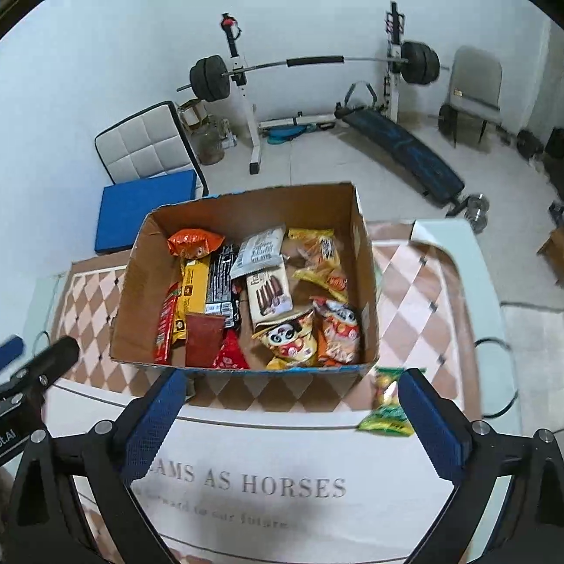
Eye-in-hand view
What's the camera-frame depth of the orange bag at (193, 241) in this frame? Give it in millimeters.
Estimated at 382 mm.
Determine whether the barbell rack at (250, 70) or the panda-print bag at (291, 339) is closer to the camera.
The panda-print bag.
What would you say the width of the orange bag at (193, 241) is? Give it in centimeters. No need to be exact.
About 5 cm across.
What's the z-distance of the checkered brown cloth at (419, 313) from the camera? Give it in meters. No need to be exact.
Close to 0.37 m.
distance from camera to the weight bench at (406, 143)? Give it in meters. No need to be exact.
The camera is 1.34 m from the weight bench at (406, 143).
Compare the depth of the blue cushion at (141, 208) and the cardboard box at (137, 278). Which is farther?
Probably the blue cushion.
